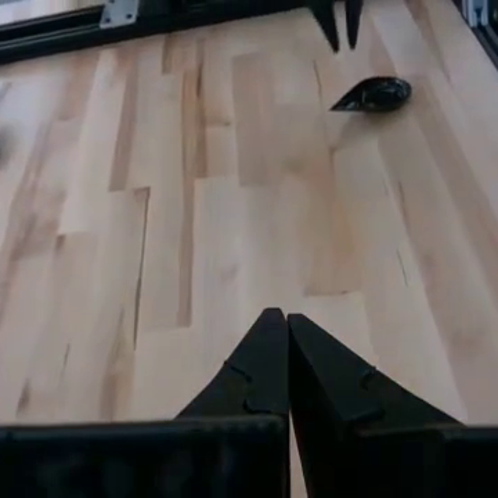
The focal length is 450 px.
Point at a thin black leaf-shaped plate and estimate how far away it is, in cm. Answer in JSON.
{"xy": [379, 94], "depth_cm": 43.4}
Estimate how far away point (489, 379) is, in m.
0.288
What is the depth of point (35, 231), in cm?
42.5
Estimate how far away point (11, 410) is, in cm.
32.6
